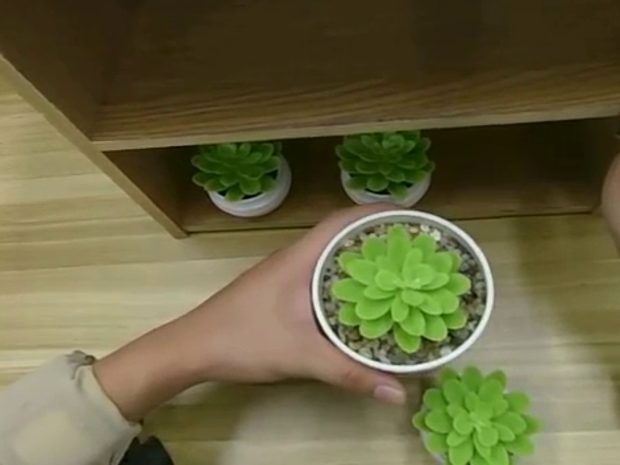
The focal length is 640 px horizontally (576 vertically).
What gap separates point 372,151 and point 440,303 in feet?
0.474

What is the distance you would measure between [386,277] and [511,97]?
120 millimetres

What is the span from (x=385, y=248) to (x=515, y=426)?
134 millimetres

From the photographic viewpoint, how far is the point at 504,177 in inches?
18.61

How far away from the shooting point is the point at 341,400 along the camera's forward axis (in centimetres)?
44.3

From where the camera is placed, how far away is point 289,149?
0.477 meters

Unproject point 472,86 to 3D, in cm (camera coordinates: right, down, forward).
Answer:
(8.4, -8.4, 32.7)

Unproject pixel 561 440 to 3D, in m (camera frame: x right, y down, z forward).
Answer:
(0.156, 0.142, 0.421)

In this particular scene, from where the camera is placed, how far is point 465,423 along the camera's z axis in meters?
0.363

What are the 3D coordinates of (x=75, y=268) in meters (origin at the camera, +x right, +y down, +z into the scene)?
(-0.185, 0.031, 0.511)

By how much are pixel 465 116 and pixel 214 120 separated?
13.2cm

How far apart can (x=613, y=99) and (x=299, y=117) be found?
0.158 m

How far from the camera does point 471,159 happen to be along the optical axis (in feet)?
1.558

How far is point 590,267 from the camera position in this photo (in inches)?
17.92

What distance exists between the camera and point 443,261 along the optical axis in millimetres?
316

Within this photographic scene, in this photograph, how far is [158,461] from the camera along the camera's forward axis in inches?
15.87

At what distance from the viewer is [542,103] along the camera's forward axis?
12.69 inches

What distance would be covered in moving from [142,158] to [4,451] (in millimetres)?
195
